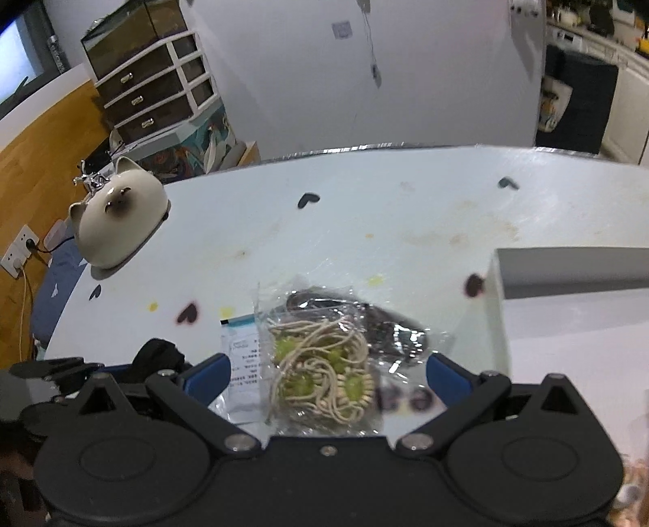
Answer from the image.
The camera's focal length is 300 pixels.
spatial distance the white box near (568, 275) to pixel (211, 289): 14.3 in
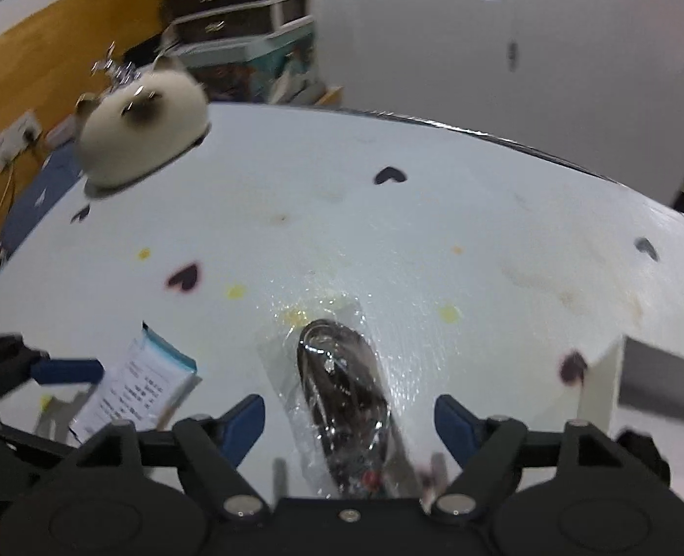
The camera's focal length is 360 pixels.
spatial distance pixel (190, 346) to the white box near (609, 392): 10.1 in
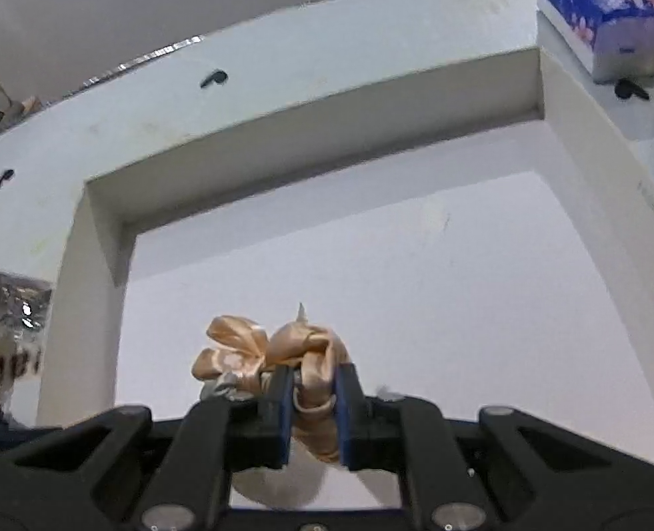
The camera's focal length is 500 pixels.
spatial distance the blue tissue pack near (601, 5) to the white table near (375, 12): 8.7 in
